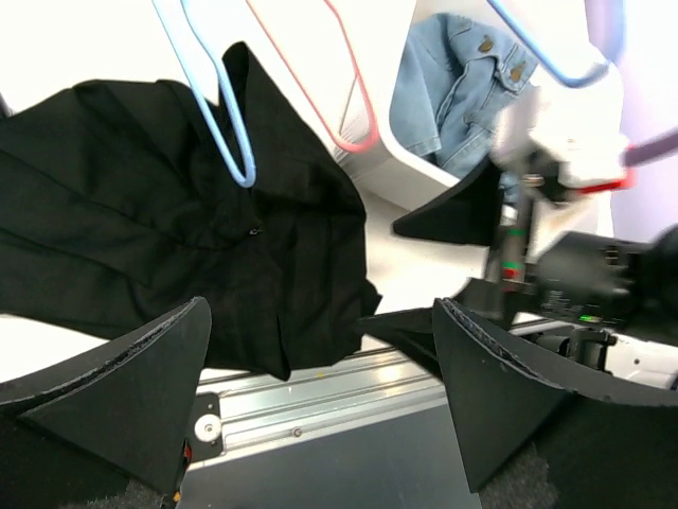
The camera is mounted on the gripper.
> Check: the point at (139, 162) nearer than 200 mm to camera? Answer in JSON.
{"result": false}
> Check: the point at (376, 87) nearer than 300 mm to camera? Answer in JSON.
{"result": false}
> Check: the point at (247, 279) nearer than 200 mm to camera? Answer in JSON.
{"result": false}
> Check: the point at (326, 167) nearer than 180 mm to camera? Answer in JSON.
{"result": false}
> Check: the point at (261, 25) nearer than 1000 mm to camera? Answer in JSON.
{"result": true}
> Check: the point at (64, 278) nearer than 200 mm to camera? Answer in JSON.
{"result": false}
